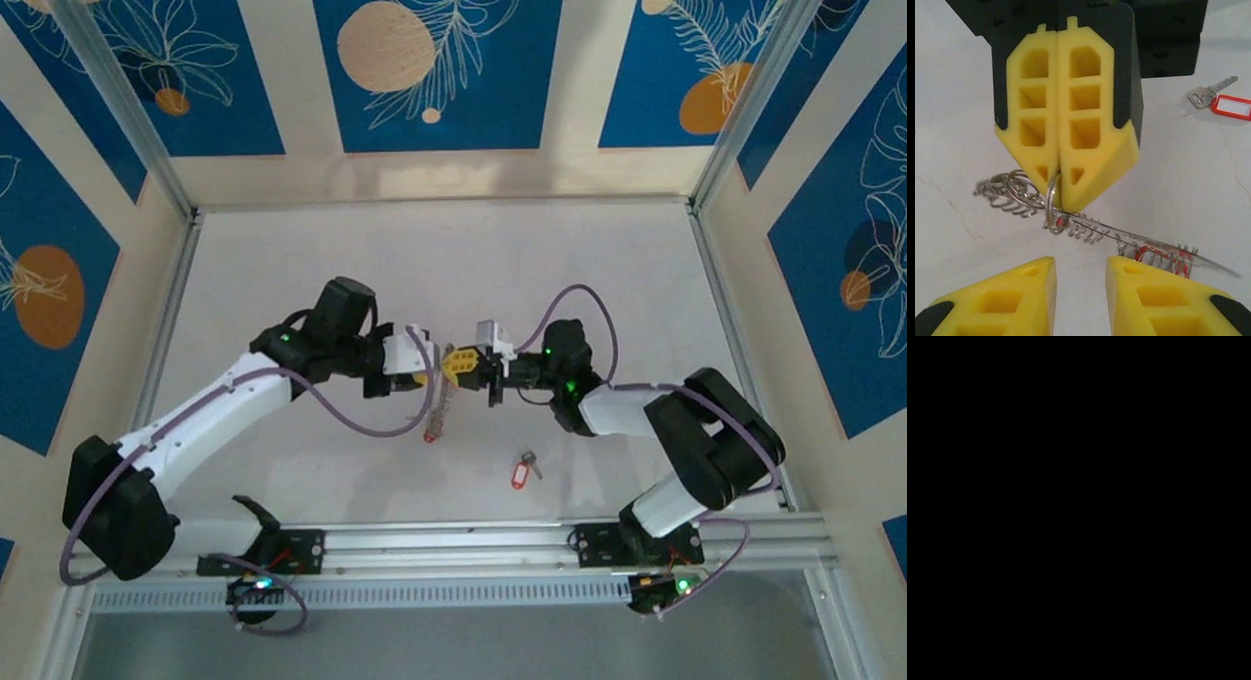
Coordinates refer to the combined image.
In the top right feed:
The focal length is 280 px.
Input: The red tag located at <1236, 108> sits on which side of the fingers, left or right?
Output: right
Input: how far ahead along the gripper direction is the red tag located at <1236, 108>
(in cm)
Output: 20.4
